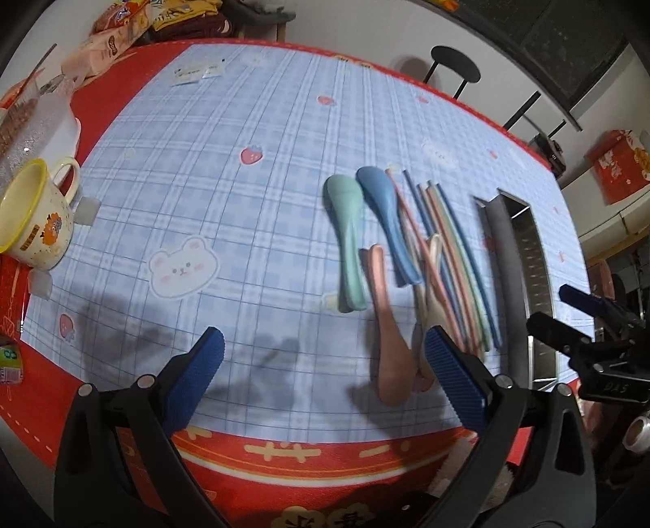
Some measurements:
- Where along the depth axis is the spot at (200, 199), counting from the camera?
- 8.6in
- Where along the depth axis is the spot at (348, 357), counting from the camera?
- 7.9in
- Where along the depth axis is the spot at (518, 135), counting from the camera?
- 44.3in
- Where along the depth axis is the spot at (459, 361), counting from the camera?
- 3.1in
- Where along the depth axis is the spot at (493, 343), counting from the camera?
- 9.5in
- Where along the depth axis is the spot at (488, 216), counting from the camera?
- 12.3in
